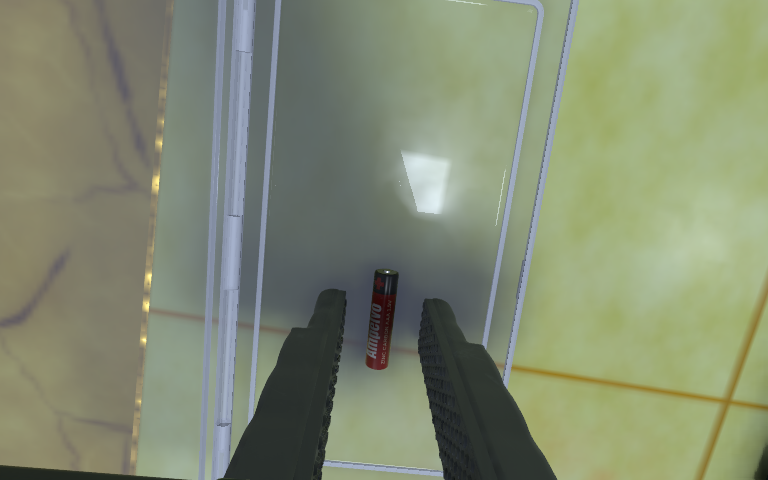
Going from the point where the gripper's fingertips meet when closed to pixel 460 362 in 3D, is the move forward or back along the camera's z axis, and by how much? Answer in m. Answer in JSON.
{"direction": "back", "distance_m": 0.062}

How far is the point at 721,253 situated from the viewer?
21.1 cm

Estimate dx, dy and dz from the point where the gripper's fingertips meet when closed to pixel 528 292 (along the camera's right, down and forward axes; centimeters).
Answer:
(6.6, -1.1, 0.8)

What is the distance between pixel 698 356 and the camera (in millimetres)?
221

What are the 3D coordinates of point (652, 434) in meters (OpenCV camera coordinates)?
(0.130, 0.094, 0.229)

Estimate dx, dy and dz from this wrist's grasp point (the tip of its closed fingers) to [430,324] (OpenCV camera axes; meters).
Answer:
(0.018, -0.003, -0.026)

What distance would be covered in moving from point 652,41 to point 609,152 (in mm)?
46

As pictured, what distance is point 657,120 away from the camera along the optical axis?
0.652ft

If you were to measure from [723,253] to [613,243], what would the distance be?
0.050 metres

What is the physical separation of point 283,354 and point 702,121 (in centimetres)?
19.4

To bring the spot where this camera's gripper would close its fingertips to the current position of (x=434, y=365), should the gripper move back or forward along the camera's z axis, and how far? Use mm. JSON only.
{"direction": "back", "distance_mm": 44}

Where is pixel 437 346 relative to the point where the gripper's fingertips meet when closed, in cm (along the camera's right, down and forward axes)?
(1.9, 0.1, -4.7)

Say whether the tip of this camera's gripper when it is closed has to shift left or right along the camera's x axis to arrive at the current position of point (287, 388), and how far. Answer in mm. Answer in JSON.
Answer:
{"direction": "left", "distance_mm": 24}

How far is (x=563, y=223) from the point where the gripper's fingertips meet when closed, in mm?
90

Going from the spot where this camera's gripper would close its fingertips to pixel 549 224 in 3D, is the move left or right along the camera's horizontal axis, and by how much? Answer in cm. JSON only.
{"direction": "right", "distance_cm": 7.3}

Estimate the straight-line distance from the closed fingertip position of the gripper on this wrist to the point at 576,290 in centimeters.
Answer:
8.9

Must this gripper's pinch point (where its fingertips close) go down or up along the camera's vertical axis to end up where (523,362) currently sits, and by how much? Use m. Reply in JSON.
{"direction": "down", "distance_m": 0.022}

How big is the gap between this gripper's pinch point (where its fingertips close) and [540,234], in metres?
0.079

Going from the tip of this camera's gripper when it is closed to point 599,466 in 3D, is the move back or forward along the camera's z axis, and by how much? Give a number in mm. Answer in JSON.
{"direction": "forward", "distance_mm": 27}

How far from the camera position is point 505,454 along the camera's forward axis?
0.333 feet
